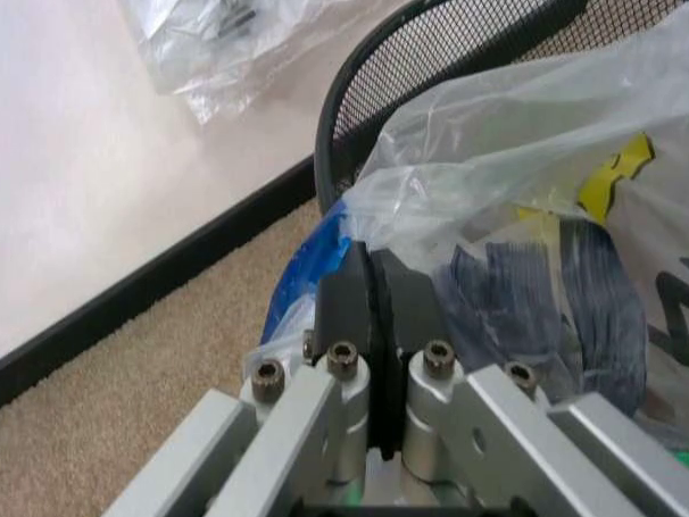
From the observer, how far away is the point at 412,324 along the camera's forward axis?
10.2 centimetres

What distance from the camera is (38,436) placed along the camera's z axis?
1.392ft

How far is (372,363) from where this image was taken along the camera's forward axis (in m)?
0.10

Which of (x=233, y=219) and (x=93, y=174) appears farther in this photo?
(x=233, y=219)

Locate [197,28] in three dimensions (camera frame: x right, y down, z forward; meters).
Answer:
(-0.118, -0.138, 0.293)

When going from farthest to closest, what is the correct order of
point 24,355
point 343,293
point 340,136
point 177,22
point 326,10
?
1. point 24,355
2. point 326,10
3. point 177,22
4. point 340,136
5. point 343,293

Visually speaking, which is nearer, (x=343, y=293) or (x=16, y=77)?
(x=343, y=293)

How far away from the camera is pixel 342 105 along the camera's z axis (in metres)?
0.21

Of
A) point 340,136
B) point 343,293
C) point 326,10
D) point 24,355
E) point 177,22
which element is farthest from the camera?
point 24,355

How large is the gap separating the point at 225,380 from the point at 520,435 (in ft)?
1.33

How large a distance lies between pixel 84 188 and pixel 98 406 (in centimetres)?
19.7

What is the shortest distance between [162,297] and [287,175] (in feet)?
0.69

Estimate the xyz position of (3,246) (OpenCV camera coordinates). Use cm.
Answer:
(-35.1, -1.0, 36.7)

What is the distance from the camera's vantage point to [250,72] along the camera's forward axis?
0.33 m

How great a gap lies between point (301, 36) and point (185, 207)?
0.718ft

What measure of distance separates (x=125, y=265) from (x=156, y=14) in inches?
10.30

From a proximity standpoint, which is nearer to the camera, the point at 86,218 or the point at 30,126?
the point at 30,126

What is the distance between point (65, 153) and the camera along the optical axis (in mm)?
355

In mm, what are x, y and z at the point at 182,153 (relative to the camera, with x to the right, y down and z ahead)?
(-185, -90, 416)

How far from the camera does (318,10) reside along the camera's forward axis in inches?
13.52

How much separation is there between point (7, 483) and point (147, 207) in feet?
0.92

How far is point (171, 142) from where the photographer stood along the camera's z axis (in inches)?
15.88

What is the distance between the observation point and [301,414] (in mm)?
73
